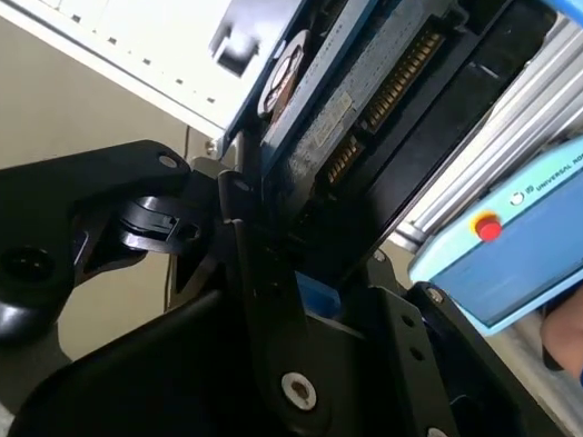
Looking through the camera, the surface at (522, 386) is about 99 mm away.
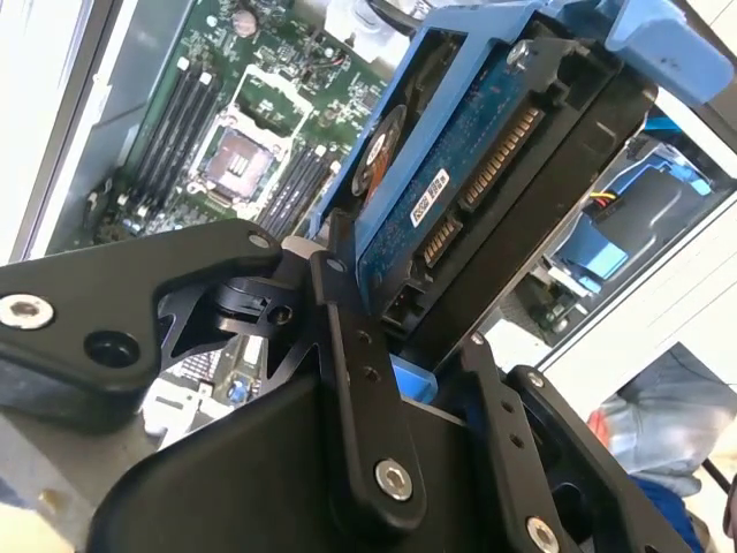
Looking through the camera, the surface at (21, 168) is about 297 mm away.
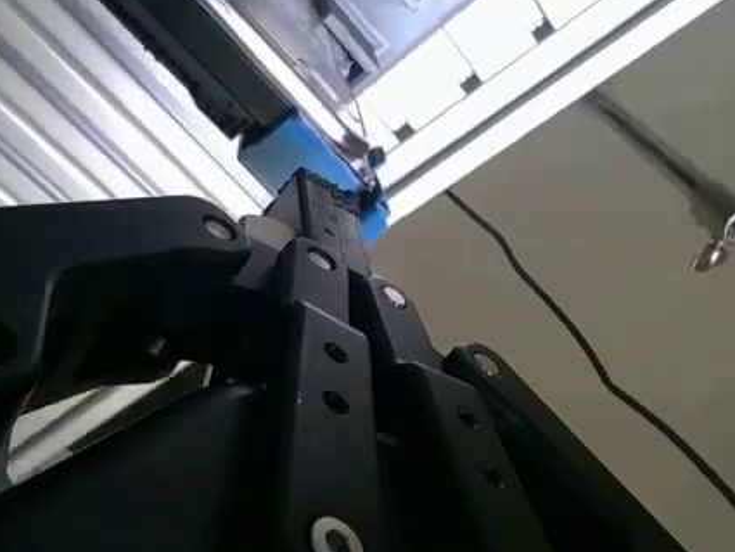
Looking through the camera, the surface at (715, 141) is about 732 mm away.
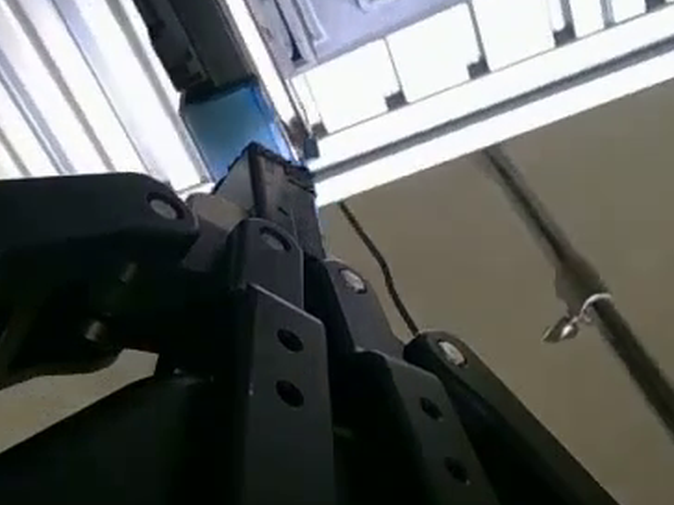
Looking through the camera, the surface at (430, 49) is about 332 mm away.
